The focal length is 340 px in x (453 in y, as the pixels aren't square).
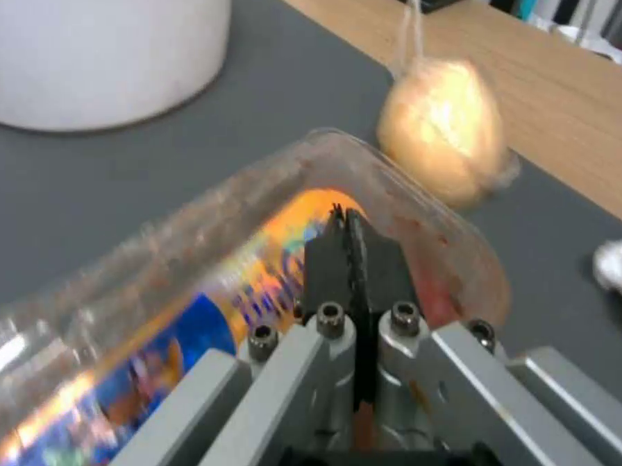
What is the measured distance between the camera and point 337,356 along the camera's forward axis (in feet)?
0.29

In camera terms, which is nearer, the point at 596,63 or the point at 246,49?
the point at 246,49

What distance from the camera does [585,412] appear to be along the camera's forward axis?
6.3 centimetres

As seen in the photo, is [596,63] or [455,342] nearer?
[455,342]

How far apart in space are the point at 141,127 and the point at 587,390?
0.803 ft

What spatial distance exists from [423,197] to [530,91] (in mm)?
204

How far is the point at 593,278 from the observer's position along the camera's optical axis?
0.610 feet

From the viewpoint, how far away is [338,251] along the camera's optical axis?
4.78 inches

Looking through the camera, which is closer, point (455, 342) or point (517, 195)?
point (455, 342)

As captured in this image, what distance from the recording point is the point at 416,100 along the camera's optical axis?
0.19m

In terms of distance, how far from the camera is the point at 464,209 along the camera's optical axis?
21.0cm

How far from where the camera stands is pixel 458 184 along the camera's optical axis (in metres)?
0.20

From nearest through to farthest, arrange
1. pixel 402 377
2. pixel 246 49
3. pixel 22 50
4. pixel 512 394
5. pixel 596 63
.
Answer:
pixel 512 394
pixel 402 377
pixel 22 50
pixel 246 49
pixel 596 63

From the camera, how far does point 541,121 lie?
285 millimetres

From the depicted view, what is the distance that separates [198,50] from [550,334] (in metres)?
0.25

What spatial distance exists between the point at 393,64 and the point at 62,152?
0.26 metres

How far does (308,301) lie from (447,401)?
43 mm

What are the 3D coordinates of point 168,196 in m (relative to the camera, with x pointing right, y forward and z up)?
(-0.082, 0.194, 0.016)

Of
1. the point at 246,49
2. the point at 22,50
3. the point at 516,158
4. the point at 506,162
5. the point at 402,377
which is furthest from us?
the point at 246,49

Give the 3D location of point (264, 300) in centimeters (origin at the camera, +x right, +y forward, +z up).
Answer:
(-1.7, 12.7, -1.9)

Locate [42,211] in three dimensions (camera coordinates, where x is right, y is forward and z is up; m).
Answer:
(-0.143, 0.181, 0.008)

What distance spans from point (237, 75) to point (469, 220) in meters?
0.19

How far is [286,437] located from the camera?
0.07 metres
